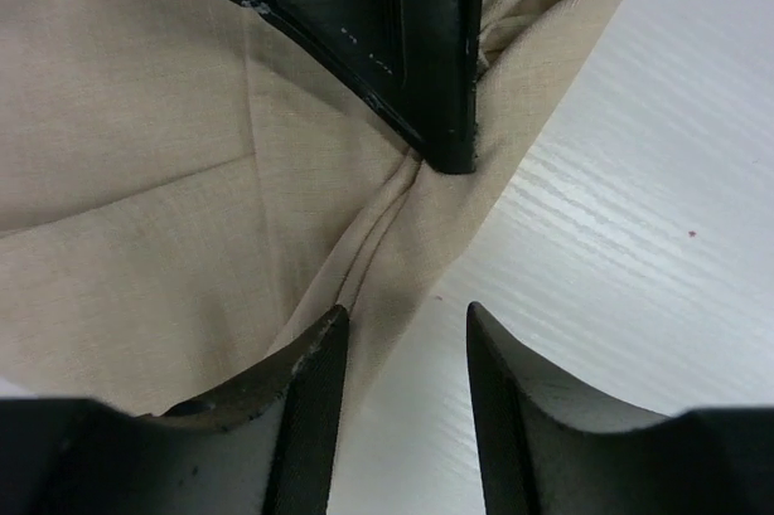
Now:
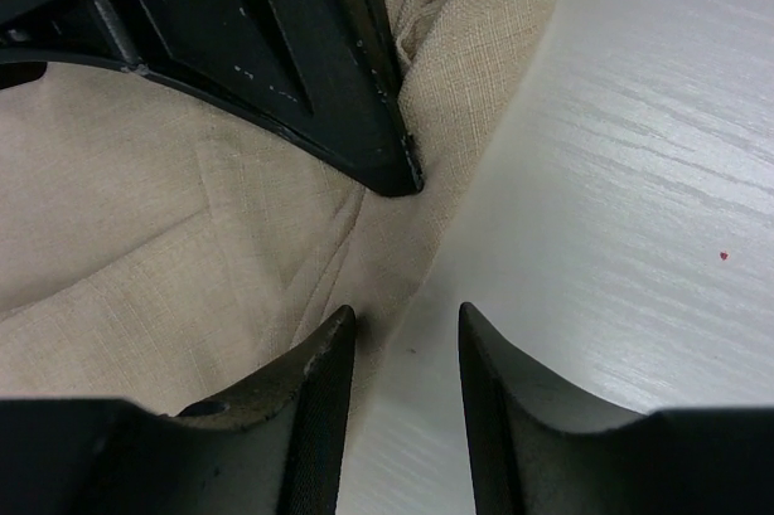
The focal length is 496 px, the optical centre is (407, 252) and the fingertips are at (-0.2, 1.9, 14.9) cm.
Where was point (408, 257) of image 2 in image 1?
[459, 227]
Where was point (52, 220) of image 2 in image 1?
[39, 145]
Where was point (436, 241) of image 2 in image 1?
[483, 215]
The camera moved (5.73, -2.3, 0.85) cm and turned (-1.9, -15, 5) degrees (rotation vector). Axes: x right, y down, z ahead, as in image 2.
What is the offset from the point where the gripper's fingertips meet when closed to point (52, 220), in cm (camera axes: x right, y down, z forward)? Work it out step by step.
Same point in image 1: (39, 145)
Lens distortion: small
Corrected for the turn = (39, 145) rotated by (1.9, 15, -5) degrees = (202, 167)
Parallax in x = 202 - 52 = 150 px
Pixels from centre = 202 - 407 = -205 px
Depth = (focal length * move right - pixels from centre * move ahead) / parallax = (496 * 5.73 - (-205) * 0.85) / 150 = (2842.08 - (-174.25)) / 150 = 3016.33 / 150 = 20.1 cm
Right of the camera ~ -14.6 cm
Down from the camera ~ -1.3 cm
Offset = (right, down, depth) - fingertips = (-14.6, -1.3, 20.1) - (-0.2, 1.9, 14.9) = (-14.4, -3.2, 5.2) cm
Between the fingers? no
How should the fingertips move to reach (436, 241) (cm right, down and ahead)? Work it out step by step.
Same point in image 1: (483, 215)
Lens distortion: small
Corrected for the turn = (483, 215) rotated by (1.9, 15, -5) degrees = (620, 182)
Parallax in x = 620 - 436 = 184 px
Pixels from centre = 620 - 407 = 213 px
Depth = (focal length * move right - pixels from centre * move ahead) / parallax = (496 * 5.73 - 213 * 0.85) / 184 = (2842.08 - 181.05) / 184 = 2661.03 / 184 = 14.5 cm
Right of the camera = (x - centre x) * depth / focal length = (436 - 407) * 14.5 / 496 = 0.8 cm
Down from the camera = (y - centre y) * depth / focal length = (241 - 252) * 14.5 / 496 = -0.3 cm
Offset = (right, down, depth) - fingertips = (0.8, -0.3, 14.5) - (-0.2, 1.9, 14.9) = (1.0, -2.2, -0.4) cm
Between the fingers? maybe
